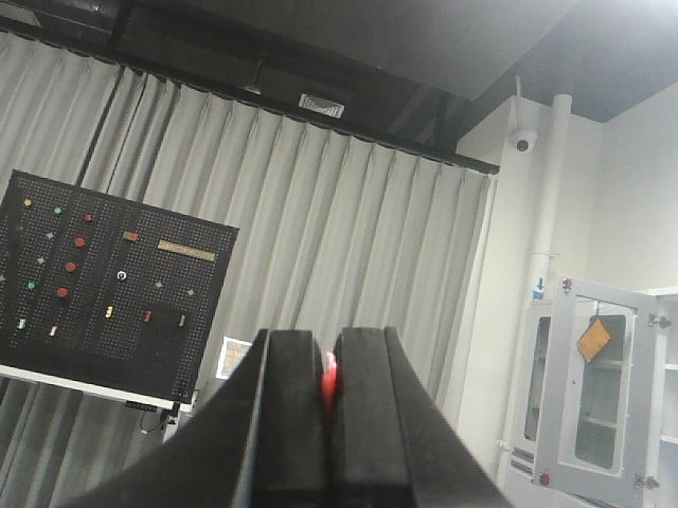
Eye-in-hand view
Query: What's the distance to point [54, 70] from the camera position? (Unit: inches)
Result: Approximately 120 in.
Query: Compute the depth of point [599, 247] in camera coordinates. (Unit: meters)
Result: Its depth is about 3.25 m.
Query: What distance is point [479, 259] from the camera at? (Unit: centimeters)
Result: Approximately 322 cm.
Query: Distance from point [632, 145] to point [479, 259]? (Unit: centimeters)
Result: About 116 cm, straight-line.
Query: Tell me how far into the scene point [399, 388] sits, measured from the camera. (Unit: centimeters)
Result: The camera is 9 cm from point [399, 388].
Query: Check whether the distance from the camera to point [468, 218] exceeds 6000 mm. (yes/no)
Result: No
